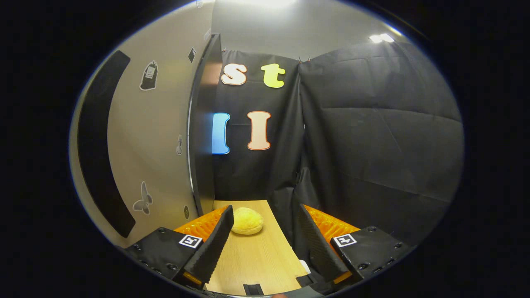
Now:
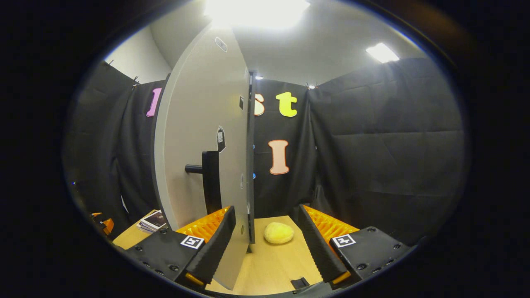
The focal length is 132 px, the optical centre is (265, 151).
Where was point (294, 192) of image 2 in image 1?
[276, 173]
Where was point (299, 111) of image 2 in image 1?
[288, 83]
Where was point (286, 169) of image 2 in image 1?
[267, 145]
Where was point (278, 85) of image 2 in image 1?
[265, 56]
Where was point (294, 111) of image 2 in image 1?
[280, 83]
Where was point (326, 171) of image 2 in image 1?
[313, 151]
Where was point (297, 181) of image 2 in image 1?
[280, 160]
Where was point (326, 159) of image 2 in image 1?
[313, 136]
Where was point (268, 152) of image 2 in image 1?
[247, 124]
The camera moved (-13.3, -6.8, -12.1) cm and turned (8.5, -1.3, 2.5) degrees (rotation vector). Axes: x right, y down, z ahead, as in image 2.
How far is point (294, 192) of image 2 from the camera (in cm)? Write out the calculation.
In image 1: (276, 173)
Lens distortion: too large to triangulate
Estimated depth ≈ 103.2 cm
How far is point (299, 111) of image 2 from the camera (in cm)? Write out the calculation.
In image 1: (288, 83)
Lens distortion: too large to triangulate
Estimated depth ≈ 108.4 cm
